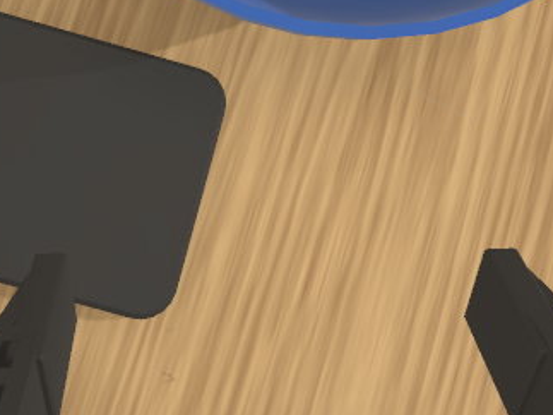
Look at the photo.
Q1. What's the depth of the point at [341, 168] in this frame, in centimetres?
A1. 21

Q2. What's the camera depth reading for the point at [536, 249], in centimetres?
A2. 22

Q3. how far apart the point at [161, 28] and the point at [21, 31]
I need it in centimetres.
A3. 4

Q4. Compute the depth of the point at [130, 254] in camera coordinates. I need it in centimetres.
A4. 19

